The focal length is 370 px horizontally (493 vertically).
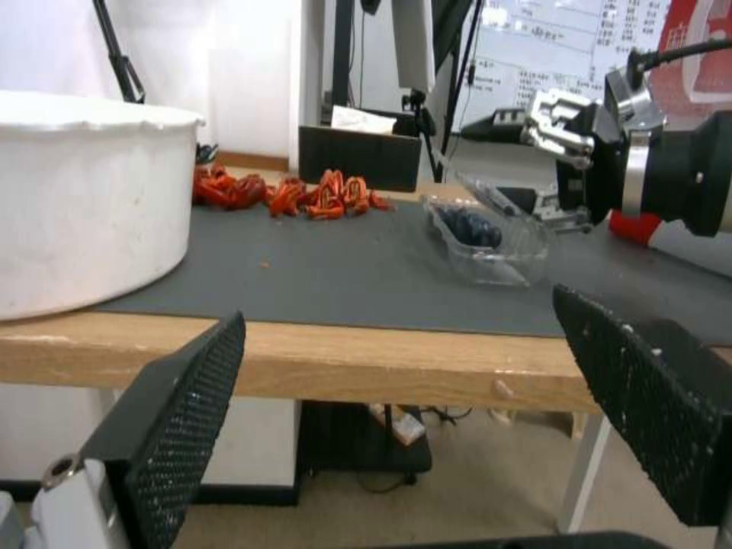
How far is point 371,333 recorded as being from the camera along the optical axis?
0.801ft

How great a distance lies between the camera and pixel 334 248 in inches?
14.96

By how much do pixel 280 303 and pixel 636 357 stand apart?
0.220m

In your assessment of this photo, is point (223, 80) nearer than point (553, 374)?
No

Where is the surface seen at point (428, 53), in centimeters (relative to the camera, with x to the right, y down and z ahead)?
(22.0, -57.1, 125.3)

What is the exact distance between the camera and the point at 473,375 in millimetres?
218

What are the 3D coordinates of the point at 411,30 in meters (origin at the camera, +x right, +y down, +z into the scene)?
(0.174, -0.686, 1.361)

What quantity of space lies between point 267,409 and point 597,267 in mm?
880

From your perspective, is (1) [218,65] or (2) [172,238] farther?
(1) [218,65]

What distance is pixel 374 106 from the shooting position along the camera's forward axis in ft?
8.786

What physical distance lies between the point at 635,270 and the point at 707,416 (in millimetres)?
424

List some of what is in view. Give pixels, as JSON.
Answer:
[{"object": "blueberry tray", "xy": [485, 239]}]

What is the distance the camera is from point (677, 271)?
0.427 m

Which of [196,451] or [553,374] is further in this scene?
[553,374]

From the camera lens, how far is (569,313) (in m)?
0.112

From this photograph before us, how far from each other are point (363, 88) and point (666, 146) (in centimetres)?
256.7

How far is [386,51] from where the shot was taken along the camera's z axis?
2530 millimetres

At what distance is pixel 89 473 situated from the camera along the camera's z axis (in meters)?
0.064
